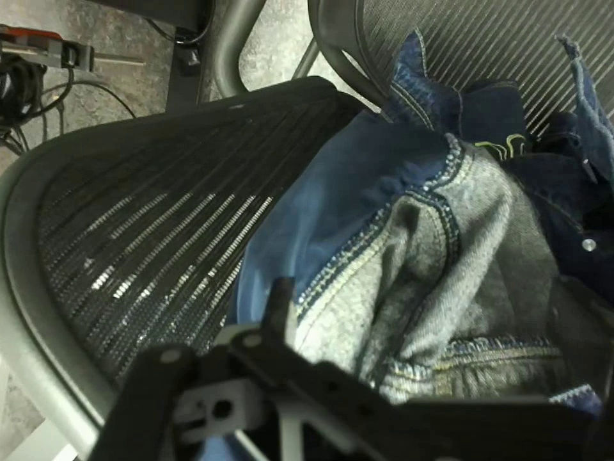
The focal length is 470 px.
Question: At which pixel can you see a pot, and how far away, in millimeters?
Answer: no pot in view

Question: From where this photo was taken, how far away is the blue denim jacket seen at <339, 185>?
Answer: 220 mm

